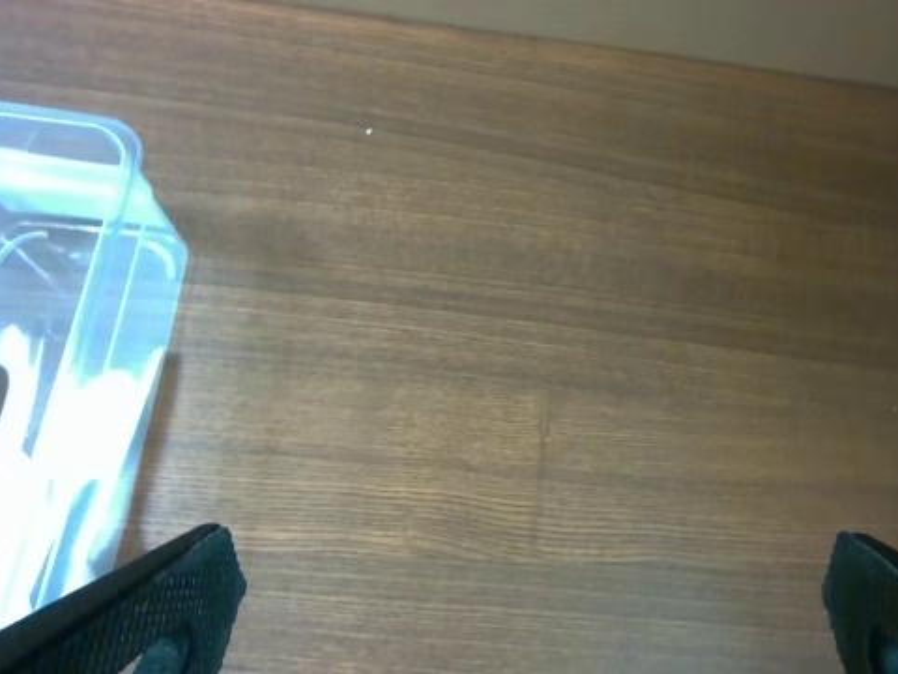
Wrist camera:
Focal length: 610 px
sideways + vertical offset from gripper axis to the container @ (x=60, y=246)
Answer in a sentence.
The in-plane displacement from the gripper axis to the container @ (x=60, y=246) amounts to 28.6 cm to the left and 3.0 cm down.

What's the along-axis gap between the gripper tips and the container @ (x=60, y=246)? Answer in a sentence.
Measured along the approach axis, the fingertips are short of the container by 27.8 cm.

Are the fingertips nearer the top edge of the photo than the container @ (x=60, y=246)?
No.

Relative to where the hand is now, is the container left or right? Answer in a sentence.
Relative to my fingers, the container is on my left.

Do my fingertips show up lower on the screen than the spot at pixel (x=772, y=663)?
No.

